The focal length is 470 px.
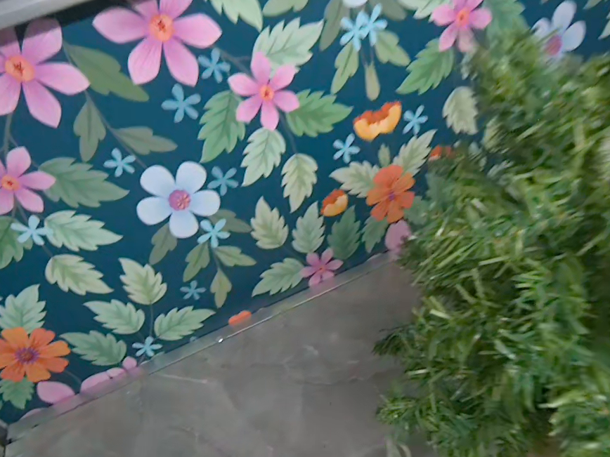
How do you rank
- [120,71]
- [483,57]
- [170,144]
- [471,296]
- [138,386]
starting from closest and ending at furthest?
[483,57], [471,296], [120,71], [170,144], [138,386]

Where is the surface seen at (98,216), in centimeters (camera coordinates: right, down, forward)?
(-21.7, -0.7, 55.8)

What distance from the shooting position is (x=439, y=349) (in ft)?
0.844

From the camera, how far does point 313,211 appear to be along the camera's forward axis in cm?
63.3

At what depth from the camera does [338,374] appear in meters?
0.550

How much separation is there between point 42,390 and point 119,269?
202 mm

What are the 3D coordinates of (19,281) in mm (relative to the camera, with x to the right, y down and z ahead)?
(-308, 59, 572)

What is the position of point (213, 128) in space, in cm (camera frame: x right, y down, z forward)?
(-9.3, -9.6, 54.5)

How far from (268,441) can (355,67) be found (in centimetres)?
40.4

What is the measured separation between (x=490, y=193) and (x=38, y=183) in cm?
45.6

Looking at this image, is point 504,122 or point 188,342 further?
point 188,342

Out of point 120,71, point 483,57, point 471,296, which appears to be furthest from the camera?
point 120,71

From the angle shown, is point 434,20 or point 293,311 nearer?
point 434,20

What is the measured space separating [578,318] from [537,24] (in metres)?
0.492

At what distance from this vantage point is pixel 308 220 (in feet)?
2.089

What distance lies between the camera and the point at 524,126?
20.7cm

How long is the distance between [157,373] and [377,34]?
18.58 inches

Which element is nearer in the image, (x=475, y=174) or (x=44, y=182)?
(x=475, y=174)

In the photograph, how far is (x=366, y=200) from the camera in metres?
0.648

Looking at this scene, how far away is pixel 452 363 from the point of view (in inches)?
10.29

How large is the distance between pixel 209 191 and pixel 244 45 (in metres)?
0.157

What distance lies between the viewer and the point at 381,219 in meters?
0.672

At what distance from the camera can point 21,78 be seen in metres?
0.477
